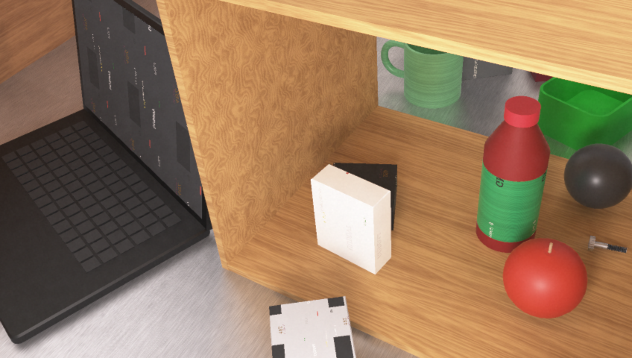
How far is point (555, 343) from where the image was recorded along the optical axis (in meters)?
0.583

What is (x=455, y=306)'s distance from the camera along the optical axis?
621 millimetres

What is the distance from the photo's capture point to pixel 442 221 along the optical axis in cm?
70.8

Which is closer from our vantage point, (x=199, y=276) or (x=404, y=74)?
(x=199, y=276)

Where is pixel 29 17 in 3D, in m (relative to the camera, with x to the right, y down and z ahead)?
(-0.437, -0.246, 1.032)

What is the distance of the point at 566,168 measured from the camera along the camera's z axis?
692mm

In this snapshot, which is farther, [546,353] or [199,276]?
[199,276]

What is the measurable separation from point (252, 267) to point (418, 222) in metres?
0.179

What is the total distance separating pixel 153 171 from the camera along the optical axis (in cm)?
78.9

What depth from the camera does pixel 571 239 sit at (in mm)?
674

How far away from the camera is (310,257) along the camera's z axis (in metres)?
0.683

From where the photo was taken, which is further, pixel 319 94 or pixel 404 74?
pixel 404 74

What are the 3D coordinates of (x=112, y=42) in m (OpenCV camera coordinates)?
(-0.235, -0.157, 0.778)

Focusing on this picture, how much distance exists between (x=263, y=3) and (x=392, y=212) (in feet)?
0.995

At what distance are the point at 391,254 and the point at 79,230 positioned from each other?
0.338m

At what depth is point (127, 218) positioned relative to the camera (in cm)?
74.2

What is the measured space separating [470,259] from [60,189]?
47.2 centimetres
